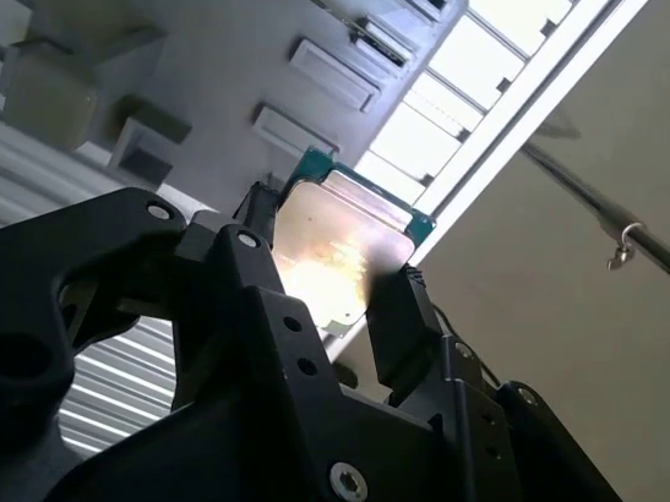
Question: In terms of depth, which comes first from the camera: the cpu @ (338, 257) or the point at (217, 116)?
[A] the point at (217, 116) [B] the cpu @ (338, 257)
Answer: [B]

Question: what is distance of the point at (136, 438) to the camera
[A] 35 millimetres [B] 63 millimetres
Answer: [B]

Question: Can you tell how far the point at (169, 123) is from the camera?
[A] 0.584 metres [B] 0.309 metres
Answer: [B]

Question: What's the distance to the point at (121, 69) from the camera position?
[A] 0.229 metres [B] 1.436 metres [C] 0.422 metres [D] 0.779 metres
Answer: [A]

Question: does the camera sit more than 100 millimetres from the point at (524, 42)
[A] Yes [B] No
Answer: [A]

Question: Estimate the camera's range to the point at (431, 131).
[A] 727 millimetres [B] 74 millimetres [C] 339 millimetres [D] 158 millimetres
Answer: [C]

